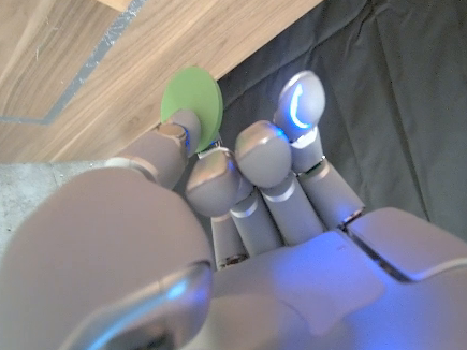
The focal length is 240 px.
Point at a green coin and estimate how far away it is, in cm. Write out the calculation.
Pixel: (192, 90)
Opposite edges: (169, 83), (219, 126)
Size in pixels = sqrt((219 - 169)^2 + (126 - 83)^2) = 66 px
Real size: about 3.3 cm
Distance = focal length * real size / size in pixels = 240 * 3.3 / 66 = 12.0 cm
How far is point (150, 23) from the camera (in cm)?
35.5
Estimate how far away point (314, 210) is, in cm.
10.1
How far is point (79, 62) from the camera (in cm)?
37.4
